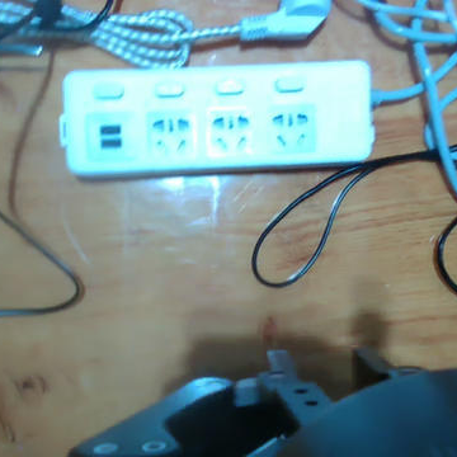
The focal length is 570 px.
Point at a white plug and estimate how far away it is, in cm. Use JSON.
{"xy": [293, 23], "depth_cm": 40.7}
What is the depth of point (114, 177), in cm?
42.6
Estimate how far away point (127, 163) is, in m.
0.399
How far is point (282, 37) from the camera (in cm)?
41.7
